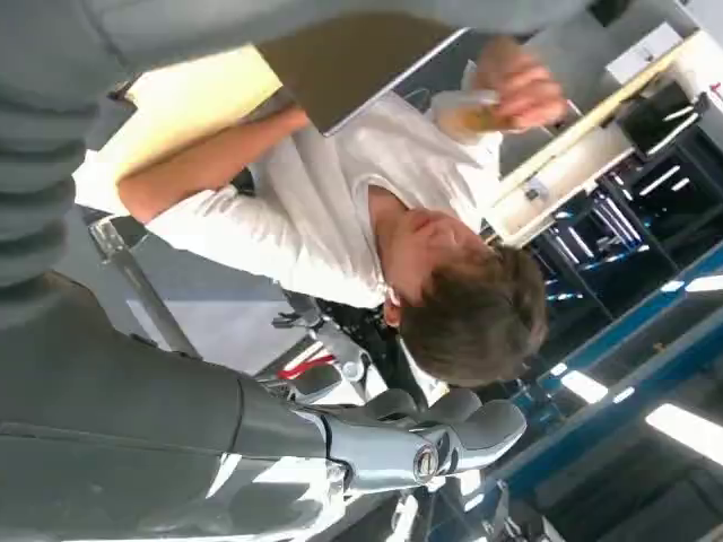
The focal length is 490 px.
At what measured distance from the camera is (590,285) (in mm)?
5741

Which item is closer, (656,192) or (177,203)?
(177,203)

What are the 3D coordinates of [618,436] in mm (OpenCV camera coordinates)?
(1915, 1236, 3485)

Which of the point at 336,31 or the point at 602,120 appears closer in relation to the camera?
the point at 336,31

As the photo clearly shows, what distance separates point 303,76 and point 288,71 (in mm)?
14

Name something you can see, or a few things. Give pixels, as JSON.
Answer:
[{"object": "card", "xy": [473, 115]}]

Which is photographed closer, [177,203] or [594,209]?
[177,203]

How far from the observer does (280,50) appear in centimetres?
35.1

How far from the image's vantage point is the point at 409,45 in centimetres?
31.2

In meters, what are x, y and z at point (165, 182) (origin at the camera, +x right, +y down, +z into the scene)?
(-0.238, -0.108, 0.615)

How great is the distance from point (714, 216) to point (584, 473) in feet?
12.293

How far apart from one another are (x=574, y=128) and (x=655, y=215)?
13.262 ft

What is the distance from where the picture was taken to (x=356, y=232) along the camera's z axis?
2.327 ft

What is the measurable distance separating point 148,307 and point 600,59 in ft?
8.135

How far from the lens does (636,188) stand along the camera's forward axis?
18.642ft

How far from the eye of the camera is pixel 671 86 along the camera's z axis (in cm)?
256.5

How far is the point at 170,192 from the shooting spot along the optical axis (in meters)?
0.620

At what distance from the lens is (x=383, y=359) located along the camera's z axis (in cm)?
194.9
